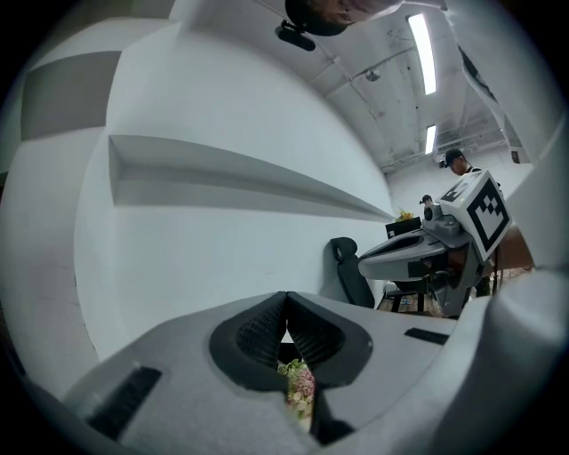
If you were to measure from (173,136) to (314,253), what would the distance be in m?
0.893

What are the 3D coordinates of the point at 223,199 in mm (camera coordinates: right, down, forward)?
(-260, -108, 537)

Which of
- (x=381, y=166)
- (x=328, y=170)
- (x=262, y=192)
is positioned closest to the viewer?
(x=262, y=192)

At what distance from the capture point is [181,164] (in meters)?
0.412

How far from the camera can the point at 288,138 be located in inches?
25.59

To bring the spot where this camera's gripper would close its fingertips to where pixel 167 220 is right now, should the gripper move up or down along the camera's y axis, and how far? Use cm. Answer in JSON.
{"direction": "up", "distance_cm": 6.7}

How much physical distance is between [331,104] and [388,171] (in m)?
3.933

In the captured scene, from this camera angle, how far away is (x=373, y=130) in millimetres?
2301

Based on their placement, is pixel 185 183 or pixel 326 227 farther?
pixel 326 227

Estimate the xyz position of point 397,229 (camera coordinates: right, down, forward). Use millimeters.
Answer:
(1153, 51, 1125)

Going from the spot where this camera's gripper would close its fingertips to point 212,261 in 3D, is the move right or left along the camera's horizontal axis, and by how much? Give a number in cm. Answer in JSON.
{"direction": "left", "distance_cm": 27.7}

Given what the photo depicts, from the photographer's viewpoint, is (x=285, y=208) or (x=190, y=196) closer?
(x=190, y=196)

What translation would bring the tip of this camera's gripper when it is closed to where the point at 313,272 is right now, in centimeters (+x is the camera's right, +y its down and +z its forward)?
(17.3, 24.7, 69.6)

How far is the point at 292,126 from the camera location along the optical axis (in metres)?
0.709

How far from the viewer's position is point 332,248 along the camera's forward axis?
100.4 centimetres

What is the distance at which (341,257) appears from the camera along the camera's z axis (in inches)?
33.40

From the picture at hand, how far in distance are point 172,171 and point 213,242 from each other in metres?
0.327

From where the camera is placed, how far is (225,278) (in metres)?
0.474

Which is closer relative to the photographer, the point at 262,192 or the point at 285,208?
the point at 262,192

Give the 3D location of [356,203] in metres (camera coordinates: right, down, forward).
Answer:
(0.863, -0.249, 1.474)

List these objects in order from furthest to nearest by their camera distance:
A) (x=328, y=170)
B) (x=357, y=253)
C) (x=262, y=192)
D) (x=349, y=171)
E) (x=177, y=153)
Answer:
1. (x=357, y=253)
2. (x=349, y=171)
3. (x=328, y=170)
4. (x=262, y=192)
5. (x=177, y=153)

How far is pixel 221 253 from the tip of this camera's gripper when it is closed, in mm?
459

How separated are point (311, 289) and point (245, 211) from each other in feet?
1.958

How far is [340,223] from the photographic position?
1.203m

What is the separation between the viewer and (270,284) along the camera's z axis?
59.6 cm

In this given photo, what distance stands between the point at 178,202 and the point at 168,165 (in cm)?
15.3

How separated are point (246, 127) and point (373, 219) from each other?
248.6cm
